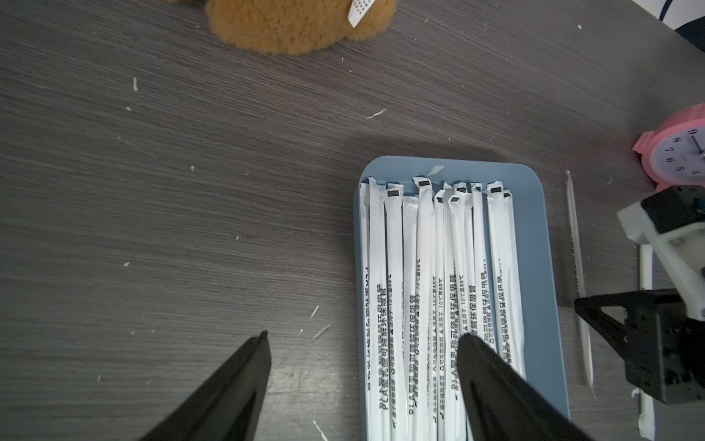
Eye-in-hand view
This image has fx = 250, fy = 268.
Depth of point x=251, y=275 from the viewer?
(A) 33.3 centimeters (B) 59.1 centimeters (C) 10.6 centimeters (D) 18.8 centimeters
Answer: D
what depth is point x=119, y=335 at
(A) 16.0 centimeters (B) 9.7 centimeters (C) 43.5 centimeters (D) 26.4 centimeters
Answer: A
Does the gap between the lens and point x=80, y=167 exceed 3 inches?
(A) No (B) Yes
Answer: B
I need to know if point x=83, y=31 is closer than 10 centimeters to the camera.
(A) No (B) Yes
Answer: A
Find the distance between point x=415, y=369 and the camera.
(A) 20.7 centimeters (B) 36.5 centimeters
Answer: A
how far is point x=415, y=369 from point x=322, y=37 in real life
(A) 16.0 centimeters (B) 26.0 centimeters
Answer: B
